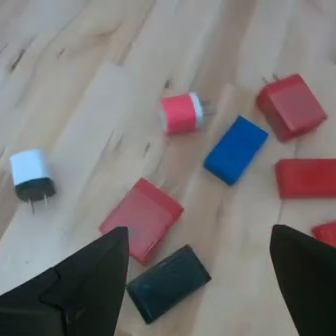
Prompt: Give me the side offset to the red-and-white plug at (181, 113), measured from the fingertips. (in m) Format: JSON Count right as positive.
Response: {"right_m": -0.005}

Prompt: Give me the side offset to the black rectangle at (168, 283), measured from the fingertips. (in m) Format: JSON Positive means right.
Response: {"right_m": -0.016}

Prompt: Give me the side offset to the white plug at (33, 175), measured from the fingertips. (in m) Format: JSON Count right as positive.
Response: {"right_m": -0.124}

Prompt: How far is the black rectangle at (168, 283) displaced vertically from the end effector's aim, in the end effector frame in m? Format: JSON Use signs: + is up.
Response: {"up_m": -0.104}

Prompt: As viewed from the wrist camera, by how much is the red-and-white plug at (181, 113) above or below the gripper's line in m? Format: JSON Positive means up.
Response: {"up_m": 0.014}

